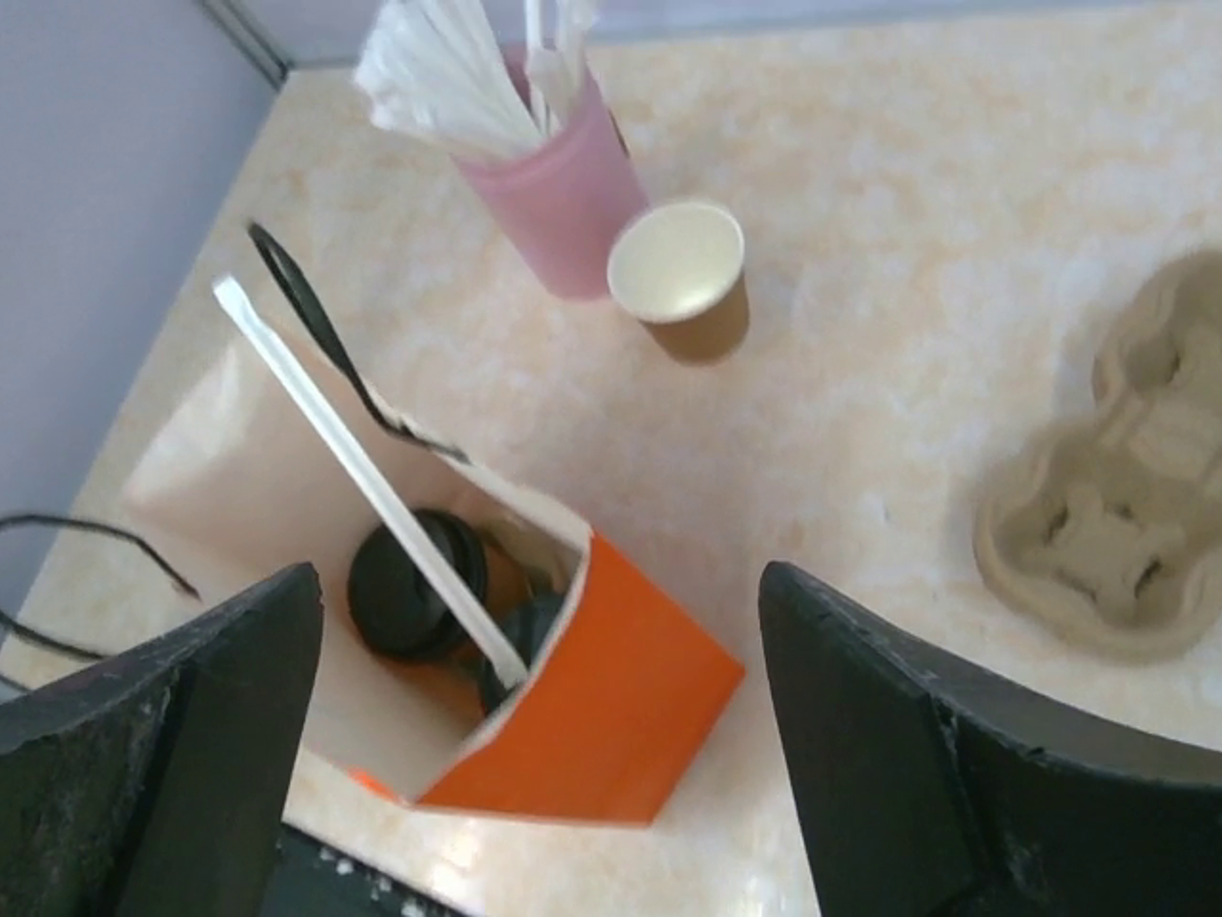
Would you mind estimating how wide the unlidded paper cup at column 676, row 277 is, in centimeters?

roughly 8.5 centimeters

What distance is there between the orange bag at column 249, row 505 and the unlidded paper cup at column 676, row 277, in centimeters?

roughly 29.7 centimeters

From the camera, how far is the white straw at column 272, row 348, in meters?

roughly 0.381 meters

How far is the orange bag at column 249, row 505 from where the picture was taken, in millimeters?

roughly 418 millimeters

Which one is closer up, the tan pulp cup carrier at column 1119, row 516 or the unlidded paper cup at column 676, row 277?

the tan pulp cup carrier

